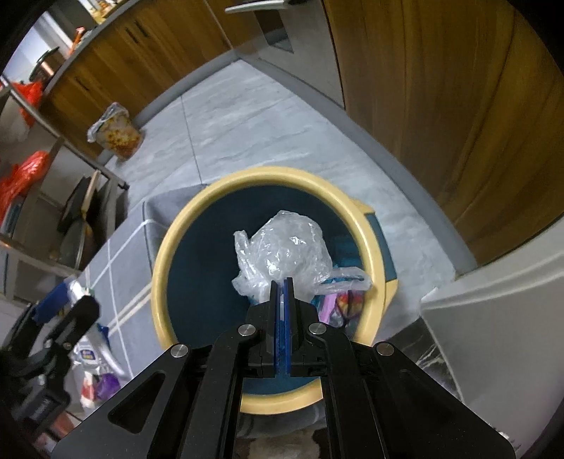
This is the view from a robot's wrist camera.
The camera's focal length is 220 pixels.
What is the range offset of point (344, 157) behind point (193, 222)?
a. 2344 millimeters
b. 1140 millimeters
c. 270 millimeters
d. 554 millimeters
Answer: c
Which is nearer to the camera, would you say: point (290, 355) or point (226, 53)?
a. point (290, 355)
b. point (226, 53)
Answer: a
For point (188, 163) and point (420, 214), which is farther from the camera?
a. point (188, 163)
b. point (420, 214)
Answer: a
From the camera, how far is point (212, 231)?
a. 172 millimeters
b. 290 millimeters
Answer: b
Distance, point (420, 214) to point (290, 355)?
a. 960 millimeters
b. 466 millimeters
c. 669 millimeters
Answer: b
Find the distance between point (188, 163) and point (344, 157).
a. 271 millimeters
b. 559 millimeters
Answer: b
